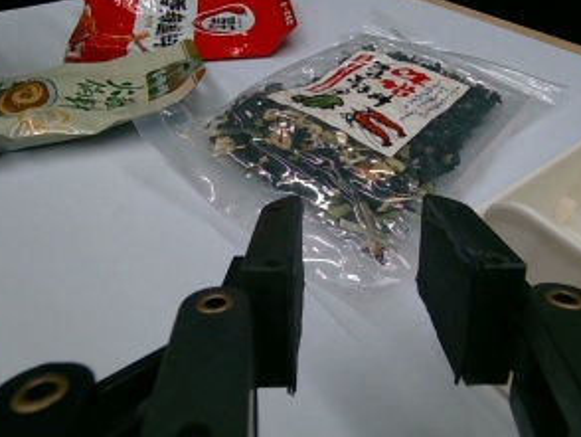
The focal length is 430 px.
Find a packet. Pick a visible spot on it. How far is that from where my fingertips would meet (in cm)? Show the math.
Where the fingertips would meet: pixel (359, 225), depth ≈ 11.2 cm
Packet: pixel (238, 18), depth ≈ 44.8 cm
Ahead = object depth - fingertip depth = 44.8 - 11.2 = 33.6 cm
Right of the fingertips ≈ -10.0 cm
Down from the fingertips ≈ -19.6 cm
Total distance = √(ahead² + right² + down²) = √(33.6² + (-10.0)² + (-19.6)²) = 40.2 cm
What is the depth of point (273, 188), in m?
0.24
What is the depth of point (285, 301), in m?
0.07
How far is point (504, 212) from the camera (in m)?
0.11
